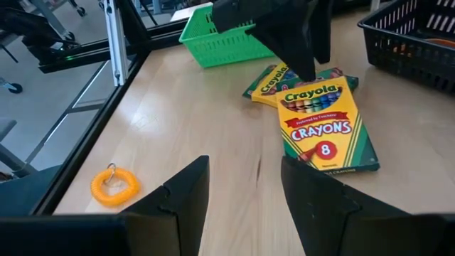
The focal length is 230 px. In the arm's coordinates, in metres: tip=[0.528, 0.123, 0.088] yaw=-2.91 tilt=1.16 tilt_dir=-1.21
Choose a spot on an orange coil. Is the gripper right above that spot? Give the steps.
Orange coil: pixel (109, 201)
Going straight down, the gripper lands at: (276, 237)
Error right in the image: about -0.163 m
Error up in the image: about 0.047 m
Image right, in the arm's axes = (cos(yaw), sin(yaw)) = (cos(-2.91), sin(-2.91)) = (-0.973, -0.230)
Image up, in the arm's axes = (-sin(yaw), cos(yaw)) = (0.230, -0.973)
Move = error right * image right + error up * image up = -0.163 * (-0.973, -0.230) + 0.047 * (0.230, -0.973) = (0.169, -0.008) m
Goal = tip + move = (0.528, 0.123) + (0.169, -0.008) = (0.697, 0.115) m
Distance to move = sqrt(0.169^2 + (-0.008)^2) = 0.169 m
Lined up (within 0.02 m)? 0.169 >= 0.02, so no
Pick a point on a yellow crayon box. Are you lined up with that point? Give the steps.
Yellow crayon box: pixel (263, 95)
Going straight down, the gripper lands at: (276, 237)
Error right in the image: about 0.008 m (as if seen from straight overhead; perspective puts the point's pixel left of the landing spot)
Error up in the image: about 0.153 m
Image right, in the arm's axes = (cos(yaw), sin(yaw)) = (cos(-2.91), sin(-2.91)) = (-0.973, -0.230)
Image up, in the arm's axes = (-sin(yaw), cos(yaw)) = (0.230, -0.973)
Move = error right * image right + error up * image up = 0.008 * (-0.973, -0.230) + 0.153 * (0.230, -0.973) = (0.027, -0.151) m
Goal = tip + move = (0.528, 0.123) + (0.027, -0.151) = (0.555, -0.028) m
Distance to move = sqrt(0.027^2 + (-0.151)^2) = 0.153 m
Lined up (within 0.02 m)? 0.153 >= 0.02, so no
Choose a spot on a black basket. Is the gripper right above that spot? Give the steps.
Black basket: pixel (413, 20)
Going straight down, the gripper lands at: (276, 237)
Error right in the image: about 0.199 m
Error up in the image: about 0.220 m
Image right, in the arm's axes = (cos(yaw), sin(yaw)) = (cos(-2.91), sin(-2.91)) = (-0.973, -0.230)
Image up, in the arm's axes = (-sin(yaw), cos(yaw)) = (0.230, -0.973)
Move = error right * image right + error up * image up = 0.199 * (-0.973, -0.230) + 0.220 * (0.230, -0.973) = (-0.143, -0.260) m
Goal = tip + move = (0.528, 0.123) + (-0.143, -0.260) = (0.385, -0.137) m
Distance to move = sqrt((-0.143)^2 + (-0.260)^2) = 0.297 m
Lined up (within 0.02 m)? 0.297 >= 0.02, so no
